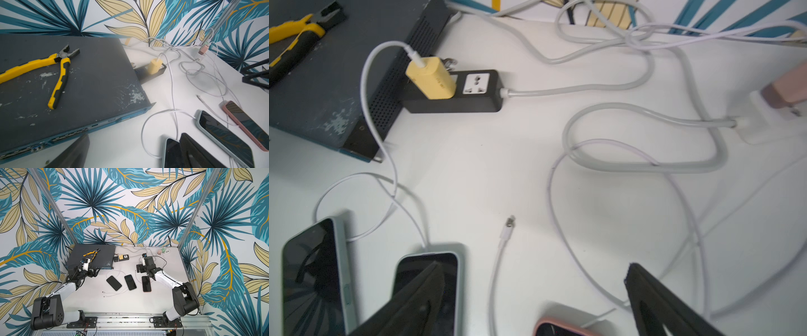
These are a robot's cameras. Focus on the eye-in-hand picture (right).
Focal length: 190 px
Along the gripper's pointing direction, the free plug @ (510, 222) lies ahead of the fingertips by 11 cm.
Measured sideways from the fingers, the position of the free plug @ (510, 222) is 3 cm left.
